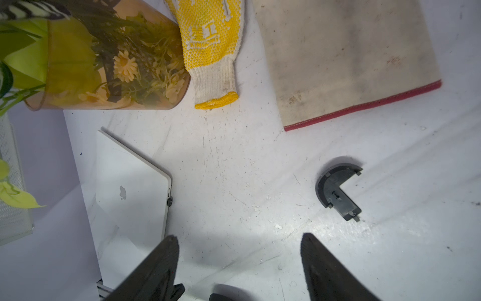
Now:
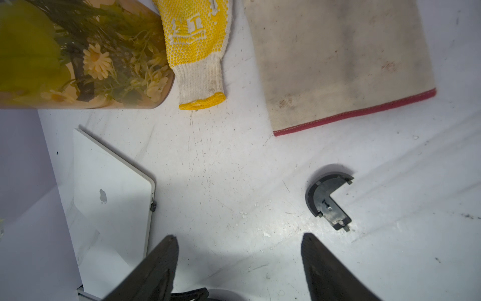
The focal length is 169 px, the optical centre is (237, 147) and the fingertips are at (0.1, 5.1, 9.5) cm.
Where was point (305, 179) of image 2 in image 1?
[315, 171]
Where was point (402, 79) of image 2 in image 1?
[407, 72]
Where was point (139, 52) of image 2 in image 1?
[159, 57]
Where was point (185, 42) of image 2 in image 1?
[201, 46]
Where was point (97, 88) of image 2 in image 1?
[123, 90]
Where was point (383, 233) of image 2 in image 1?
[393, 223]
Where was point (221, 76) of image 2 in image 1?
[234, 76]
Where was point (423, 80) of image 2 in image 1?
[428, 73]
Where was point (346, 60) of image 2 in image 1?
[353, 57]
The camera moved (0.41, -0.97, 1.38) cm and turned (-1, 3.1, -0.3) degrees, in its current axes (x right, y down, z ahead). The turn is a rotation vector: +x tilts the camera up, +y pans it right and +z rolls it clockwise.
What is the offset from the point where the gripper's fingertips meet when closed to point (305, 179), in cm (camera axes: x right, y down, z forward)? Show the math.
In image 1: (315, 171)
Lens distortion: small, but non-square pixels can throw off triangulation
Estimated depth ≈ 19.1 cm
Right of the camera ≈ 7.7 cm
Down from the camera ≈ 3.4 cm
From the fingertips = (right, down, depth) - fingertips = (7.7, 3.4, 19.1) - (0.1, 5.1, 9.5) = (7.6, -1.7, 9.6) cm
Between the fingers? no
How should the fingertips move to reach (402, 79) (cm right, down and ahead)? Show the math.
In image 1: (407, 72)
Lens distortion: small
Without the rotation = (407, 72) rotated by (1, -3.1, 0.3) degrees = (391, 73)
Disparity in x = 391 - 402 = -11 px
Pixels from centre = 391 - 237 = 154 px
Depth = (focal length × move right - pixels from centre × move ahead) / disparity = (169 × 0.41 - 154 × 1.38) / (-11) = (69.29 - 212.52) / (-11) = -143.23 / (-11) = 13.0 cm
Right of the camera ≈ 12.7 cm
Down from the camera ≈ -4.9 cm
From the fingertips = (right, down, depth) - fingertips = (12.7, -4.9, 13.0) - (0.1, 5.1, 9.5) = (12.6, -10.0, 3.5) cm
Between the fingers? no
